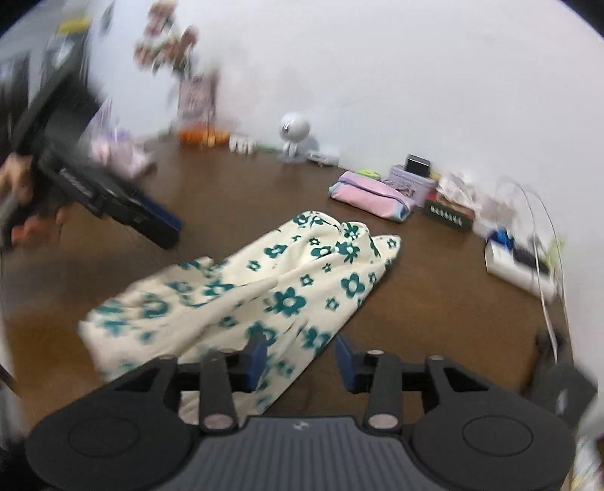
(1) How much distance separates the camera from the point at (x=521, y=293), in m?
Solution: 0.327
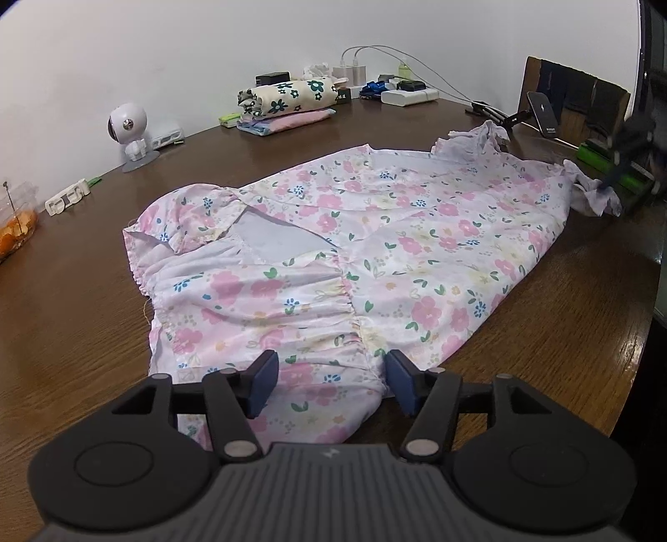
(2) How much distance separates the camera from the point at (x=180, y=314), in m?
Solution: 0.171
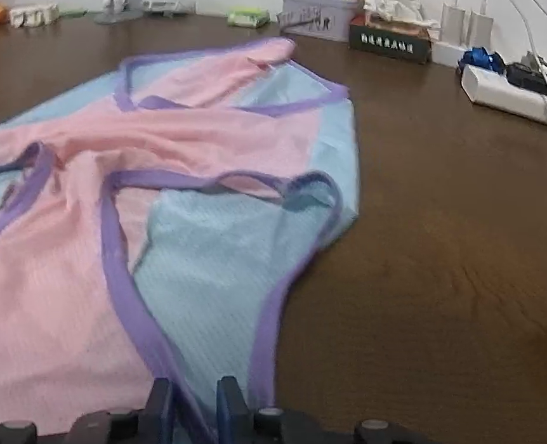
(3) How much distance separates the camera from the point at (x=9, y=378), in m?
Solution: 0.140
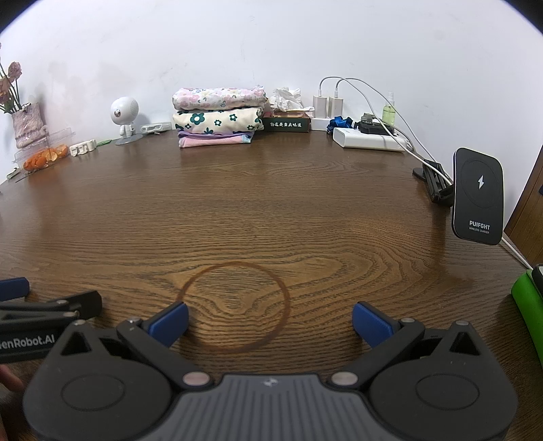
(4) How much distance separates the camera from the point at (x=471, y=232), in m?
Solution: 0.172
